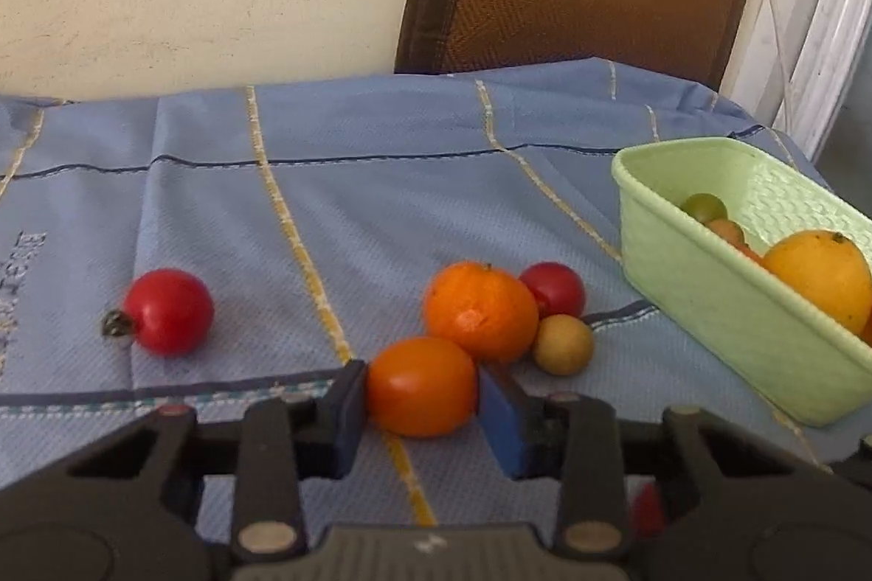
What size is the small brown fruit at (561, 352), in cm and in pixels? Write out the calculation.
Actual size: about 2.1 cm
Endpoints: (554, 375), (573, 317)
Size in the image = sqrt((573 - 554)^2 + (375 - 317)^2) = 61 px
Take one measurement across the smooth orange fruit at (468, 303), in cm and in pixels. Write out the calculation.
Actual size: about 3.9 cm
Endpoints: (430, 283), (533, 338)
Size in the image = sqrt((533 - 430)^2 + (338 - 283)^2) = 117 px
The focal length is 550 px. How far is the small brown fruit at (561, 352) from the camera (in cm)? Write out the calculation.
Distance from the camera = focal length * actual size / size in the image = 550 * 2.1 / 61 = 18.9 cm
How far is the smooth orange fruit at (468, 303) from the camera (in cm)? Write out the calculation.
Distance from the camera = focal length * actual size / size in the image = 550 * 3.9 / 117 = 18.3 cm
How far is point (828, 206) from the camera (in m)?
0.280
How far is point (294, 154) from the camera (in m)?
0.306
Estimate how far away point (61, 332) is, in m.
0.160
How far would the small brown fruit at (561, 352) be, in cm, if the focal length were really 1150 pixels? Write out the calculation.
Distance from the camera = focal length * actual size / size in the image = 1150 * 2.1 / 61 = 39.6 cm
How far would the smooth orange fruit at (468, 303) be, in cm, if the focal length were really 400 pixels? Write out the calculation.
Distance from the camera = focal length * actual size / size in the image = 400 * 3.9 / 117 = 13.3 cm
